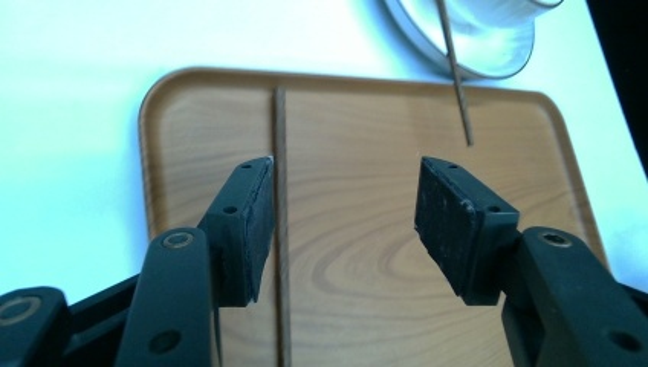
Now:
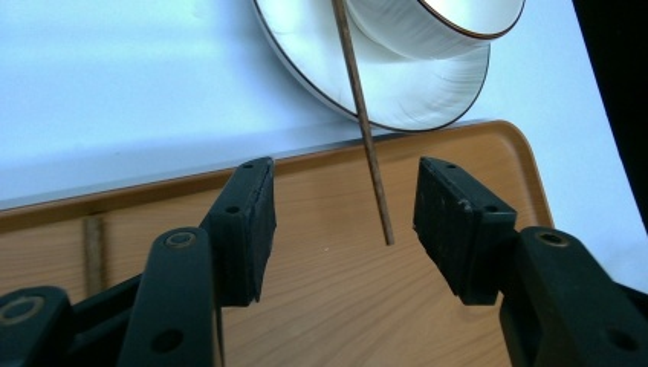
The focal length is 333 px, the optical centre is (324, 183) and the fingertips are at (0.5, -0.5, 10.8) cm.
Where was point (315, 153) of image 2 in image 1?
[411, 82]
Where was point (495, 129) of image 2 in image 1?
[535, 99]
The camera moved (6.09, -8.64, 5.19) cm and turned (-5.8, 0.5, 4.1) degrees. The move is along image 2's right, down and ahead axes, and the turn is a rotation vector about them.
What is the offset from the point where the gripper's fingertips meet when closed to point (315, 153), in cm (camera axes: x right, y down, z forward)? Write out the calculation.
Same point in image 1: (411, 82)
Lens distortion: small
With the camera's turn undone = (411, 82) rotated by (5.8, -0.5, -4.1) degrees = (402, 38)
Shift in y = 38 − 153 = -115 px
Pixels from centre = 38 − 183 = -145 px
Depth = (focal length × move down − pixels from centre × move ahead) ÷ shift = (333 × (-8.64) − (-145) × 5.19) ÷ (-115) = (-2877.12 − (-752.55)) ÷ (-115) = -2124.57 ÷ (-115) = 18.5 cm
Right of the camera = (x − centre x) × depth ÷ focal length = (315 − 324) × 18.5 ÷ 333 = -0.5 cm
Down from the camera = (y − centre y) × depth ÷ focal length = (153 − 183) × 18.5 ÷ 333 = -1.7 cm
Offset = (right, down, depth) − fingertips = (-0.5, -1.7, 18.5) − (0.5, -0.5, 10.8) = (-1.0, -1.2, 7.7) cm
Between the fingers? no
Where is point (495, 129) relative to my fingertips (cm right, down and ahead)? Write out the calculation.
Same point in image 1: (535, 99)
Lens distortion: small
With the camera's turn undone = (535, 99) rotated by (5.8, -0.5, -4.1) degrees = (530, 47)
Shift in y = 47 − 129 = -82 px
Pixels from centre = 47 − 183 = -136 px
Depth = (focal length × move down − pixels from centre × move ahead) ÷ shift = (333 × (-8.64) − (-136) × 5.19) ÷ (-82) = (-2877.12 − (-705.84)) ÷ (-82) = -2171.28 ÷ (-82) = 26.5 cm
Right of the camera ≈ 13.8 cm
Down from the camera ≈ -4.4 cm
Offset = (right, down, depth) − fingertips = (13.8, -4.4, 26.5) − (0.5, -0.5, 10.8) = (13.3, -3.9, 15.7) cm
Between the fingers? no
